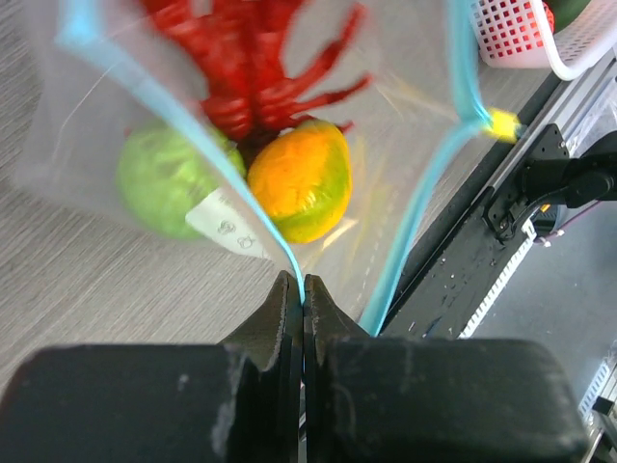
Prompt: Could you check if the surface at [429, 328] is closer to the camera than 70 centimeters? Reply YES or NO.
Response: YES

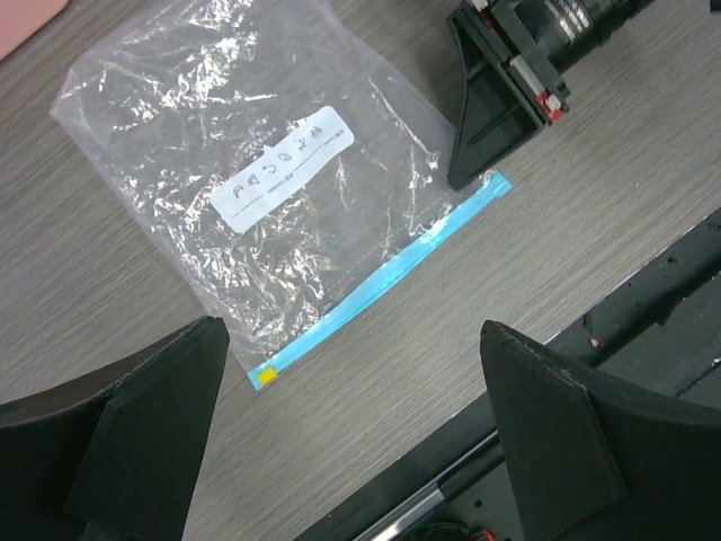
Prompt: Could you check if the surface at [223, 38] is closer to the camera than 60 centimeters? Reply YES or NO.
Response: YES

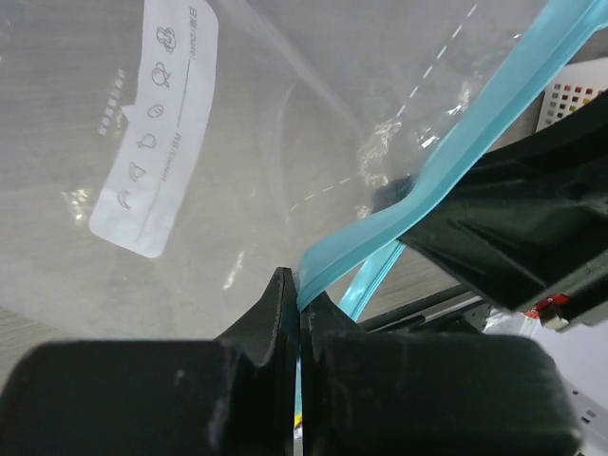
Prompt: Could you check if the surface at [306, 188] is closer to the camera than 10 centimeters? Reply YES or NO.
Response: NO

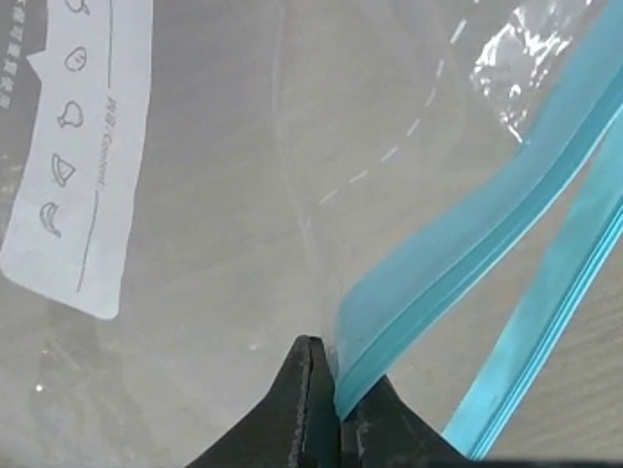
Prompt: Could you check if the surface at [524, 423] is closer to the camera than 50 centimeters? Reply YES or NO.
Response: YES

